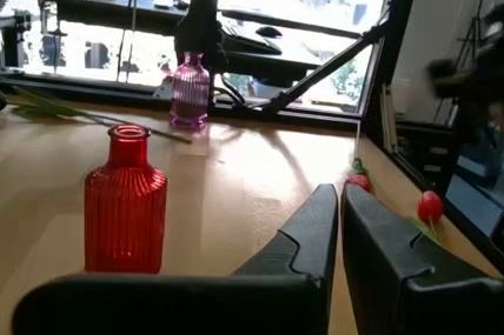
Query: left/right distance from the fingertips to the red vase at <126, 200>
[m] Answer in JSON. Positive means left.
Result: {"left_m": 0.144}
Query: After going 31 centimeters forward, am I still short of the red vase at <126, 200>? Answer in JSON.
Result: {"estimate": false}
